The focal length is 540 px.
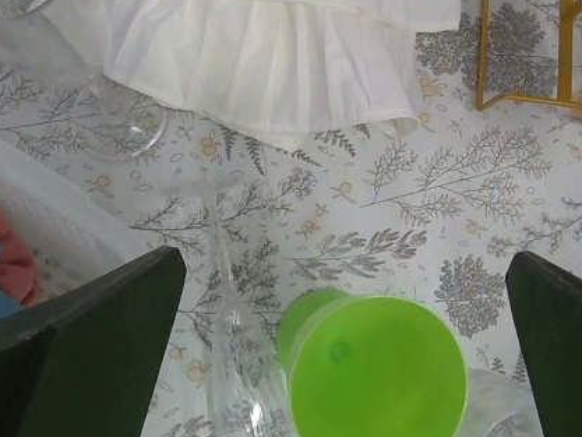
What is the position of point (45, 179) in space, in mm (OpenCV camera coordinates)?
(-128, -21, 300)

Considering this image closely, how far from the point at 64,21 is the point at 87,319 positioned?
0.160m

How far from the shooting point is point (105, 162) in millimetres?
406

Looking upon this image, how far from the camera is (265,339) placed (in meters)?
0.402

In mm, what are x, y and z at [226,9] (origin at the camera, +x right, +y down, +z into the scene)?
(-45, -150, 388)

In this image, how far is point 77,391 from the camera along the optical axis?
10.1cm

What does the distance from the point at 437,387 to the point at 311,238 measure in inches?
6.75

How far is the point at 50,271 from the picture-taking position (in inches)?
15.16

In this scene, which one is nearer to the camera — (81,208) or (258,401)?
(81,208)

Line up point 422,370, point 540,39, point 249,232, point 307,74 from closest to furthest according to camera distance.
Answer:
point 422,370 → point 307,74 → point 249,232 → point 540,39

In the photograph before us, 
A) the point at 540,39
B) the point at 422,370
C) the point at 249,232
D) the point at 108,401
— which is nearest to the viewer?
the point at 108,401

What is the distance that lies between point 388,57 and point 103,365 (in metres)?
0.325

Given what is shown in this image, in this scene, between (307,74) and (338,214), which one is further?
(338,214)

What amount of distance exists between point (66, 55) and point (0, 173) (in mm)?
93

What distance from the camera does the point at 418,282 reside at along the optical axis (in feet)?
1.363

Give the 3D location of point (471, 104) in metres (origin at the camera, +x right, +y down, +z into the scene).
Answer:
(0.149, -0.095, 0.434)

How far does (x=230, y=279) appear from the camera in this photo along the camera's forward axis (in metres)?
0.404

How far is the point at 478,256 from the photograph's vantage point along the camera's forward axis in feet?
1.382

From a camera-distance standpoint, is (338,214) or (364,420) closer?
(364,420)

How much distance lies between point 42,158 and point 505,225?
1.159ft

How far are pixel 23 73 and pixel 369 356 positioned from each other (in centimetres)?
23.9

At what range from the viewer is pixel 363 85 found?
36.7cm

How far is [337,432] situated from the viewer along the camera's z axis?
0.914 feet
